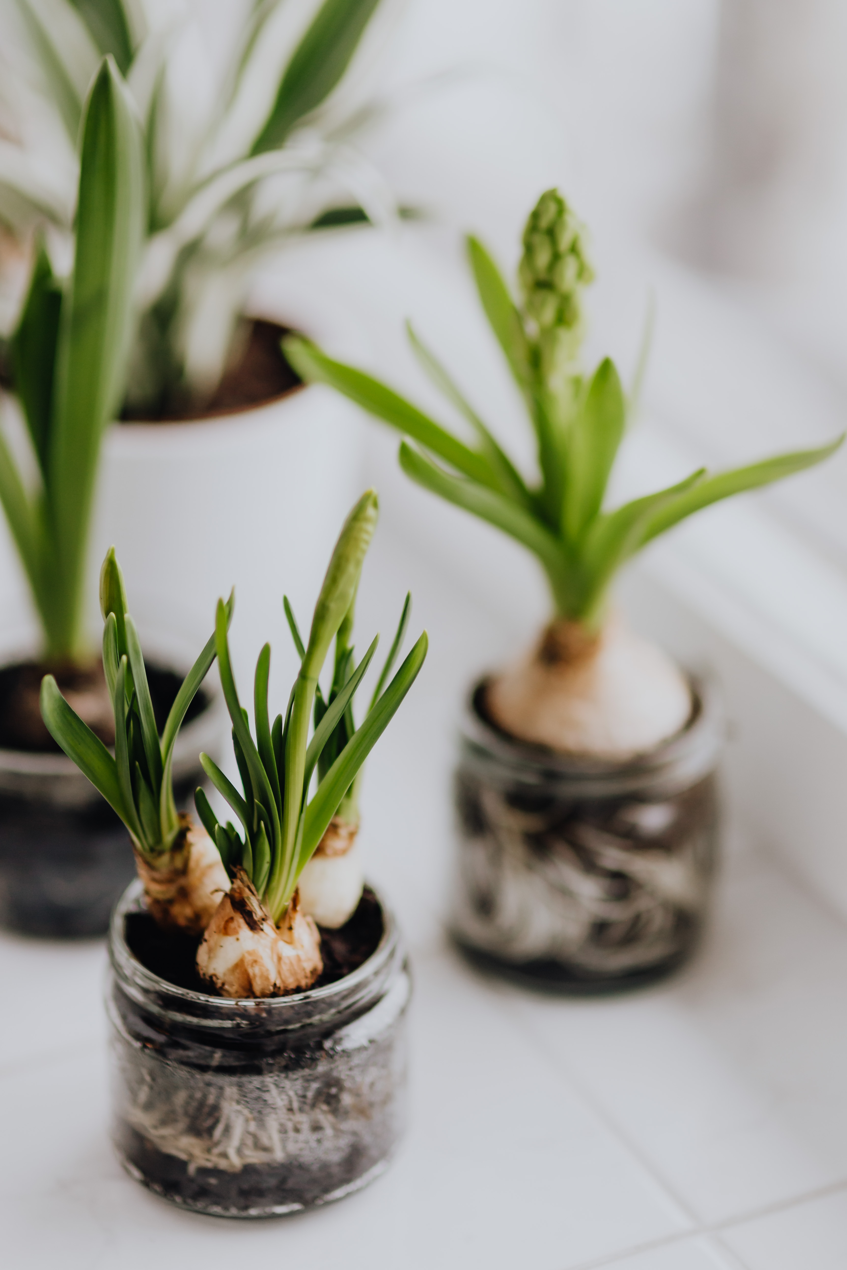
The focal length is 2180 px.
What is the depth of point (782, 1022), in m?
0.65
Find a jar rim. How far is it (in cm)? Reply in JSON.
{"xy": [247, 1006], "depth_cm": 53.3}
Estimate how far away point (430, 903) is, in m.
0.70
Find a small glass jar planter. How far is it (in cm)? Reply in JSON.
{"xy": [257, 1081], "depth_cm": 53.8}
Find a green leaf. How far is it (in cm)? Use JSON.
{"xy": [93, 327], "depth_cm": 61.8}
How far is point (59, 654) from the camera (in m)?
0.68
